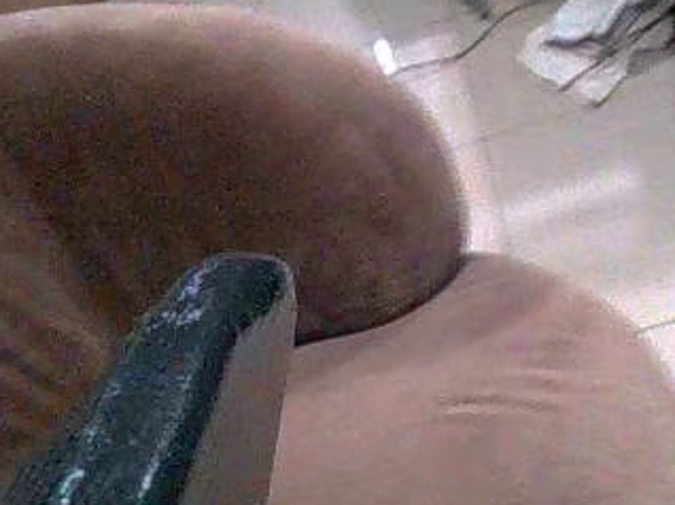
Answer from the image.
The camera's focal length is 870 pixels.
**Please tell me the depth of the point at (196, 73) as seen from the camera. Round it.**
26 inches

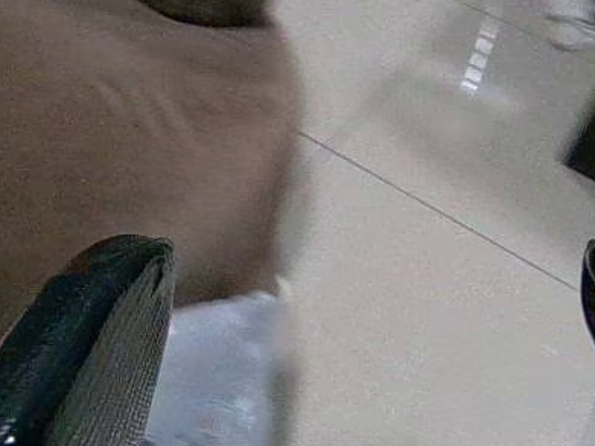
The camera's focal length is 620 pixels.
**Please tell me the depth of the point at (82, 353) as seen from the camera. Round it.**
3 inches

